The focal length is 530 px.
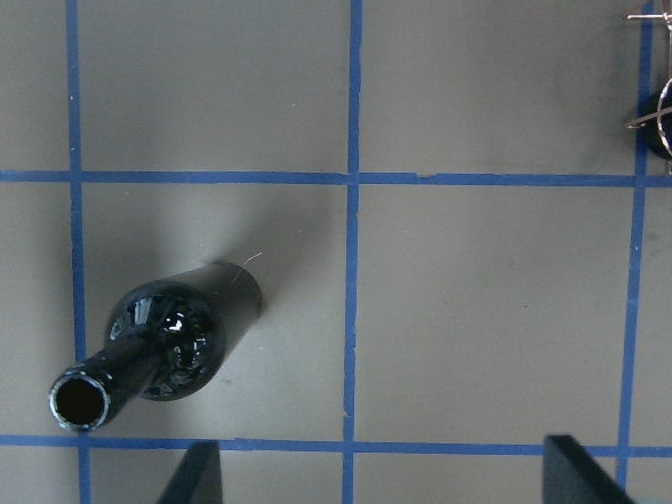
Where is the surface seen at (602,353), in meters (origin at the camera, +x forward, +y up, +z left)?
(0.459, -0.089, -0.234)

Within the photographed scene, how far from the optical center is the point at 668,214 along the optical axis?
447mm

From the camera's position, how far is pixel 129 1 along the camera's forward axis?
44.5 centimetres

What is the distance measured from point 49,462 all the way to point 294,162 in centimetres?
35.2

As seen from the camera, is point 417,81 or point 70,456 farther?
point 70,456

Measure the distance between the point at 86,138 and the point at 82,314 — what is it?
0.506 ft

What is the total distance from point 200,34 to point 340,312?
0.265 metres

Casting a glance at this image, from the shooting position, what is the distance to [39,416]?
1.576 feet

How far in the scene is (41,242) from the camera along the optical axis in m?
0.466

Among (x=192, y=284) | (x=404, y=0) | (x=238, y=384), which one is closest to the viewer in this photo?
(x=192, y=284)

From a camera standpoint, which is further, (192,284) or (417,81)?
(417,81)

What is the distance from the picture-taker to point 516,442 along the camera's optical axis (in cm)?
46.9

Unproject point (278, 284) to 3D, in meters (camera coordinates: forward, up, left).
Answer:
(0.463, -0.028, 0.050)

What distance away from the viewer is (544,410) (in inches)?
18.33

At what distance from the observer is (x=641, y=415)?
463 millimetres

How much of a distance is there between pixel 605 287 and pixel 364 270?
0.209 meters

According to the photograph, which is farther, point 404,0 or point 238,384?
point 238,384

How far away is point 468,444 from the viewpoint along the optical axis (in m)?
0.471

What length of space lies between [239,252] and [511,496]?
32.8cm

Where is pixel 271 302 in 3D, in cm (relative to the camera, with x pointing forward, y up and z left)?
(46.5, -4.4, 5.7)

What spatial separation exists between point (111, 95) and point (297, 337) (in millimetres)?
263

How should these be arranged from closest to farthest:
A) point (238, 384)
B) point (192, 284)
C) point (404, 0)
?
point (192, 284) → point (404, 0) → point (238, 384)

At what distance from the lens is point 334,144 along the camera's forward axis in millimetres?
451
